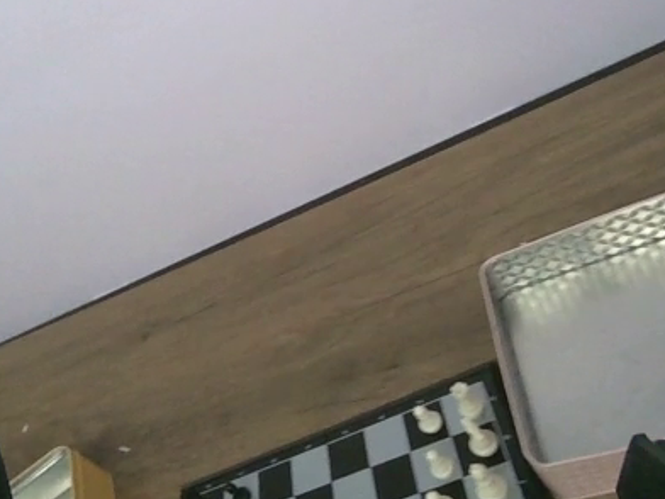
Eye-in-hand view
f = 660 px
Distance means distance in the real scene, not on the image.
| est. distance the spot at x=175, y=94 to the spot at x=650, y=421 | 520 millimetres |
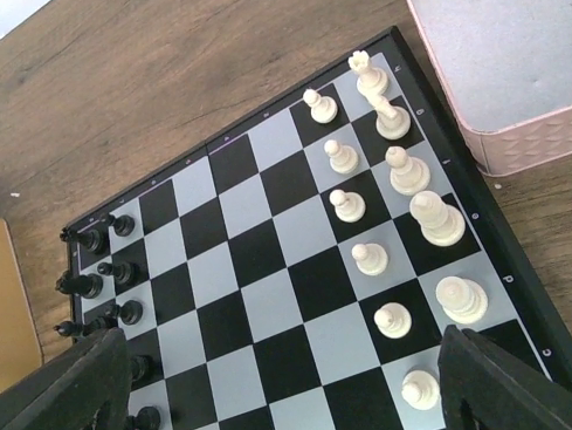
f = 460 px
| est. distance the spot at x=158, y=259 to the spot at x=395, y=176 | 164 millimetres |
